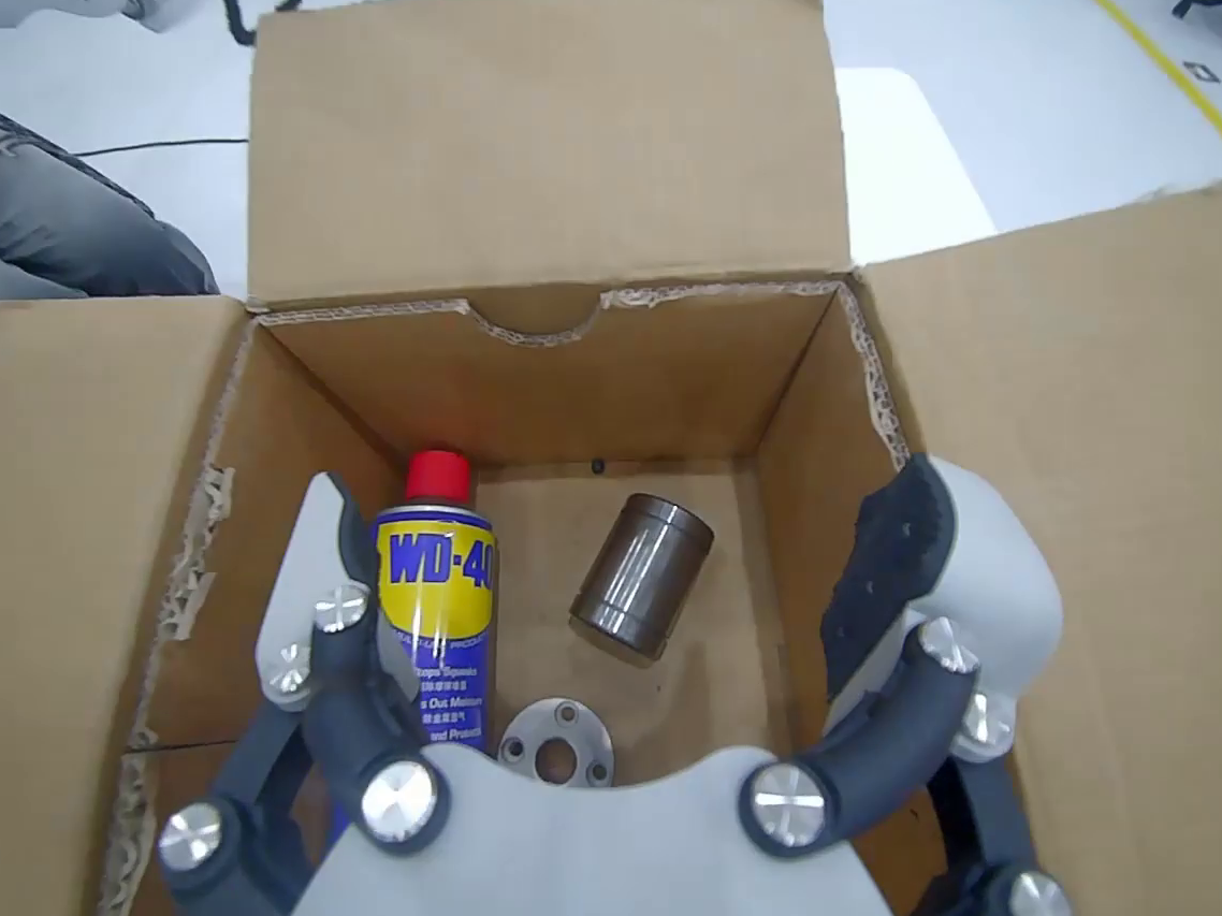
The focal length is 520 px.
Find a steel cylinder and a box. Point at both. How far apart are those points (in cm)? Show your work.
Steel cylinder: at (639, 575), depth ≈ 24.4 cm
Box: at (547, 151), depth ≈ 18.4 cm
Offset in the image plane ≈ 17.2 cm
Depth offset = 24.4 - 18.4 = 6.0 cm
Distance = √(offset in the image plane² + depth offset²) = √(17.2² + 6.0²) = 18.2 cm
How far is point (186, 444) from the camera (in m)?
0.160
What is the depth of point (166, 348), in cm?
17.5
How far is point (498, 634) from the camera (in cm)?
28.0
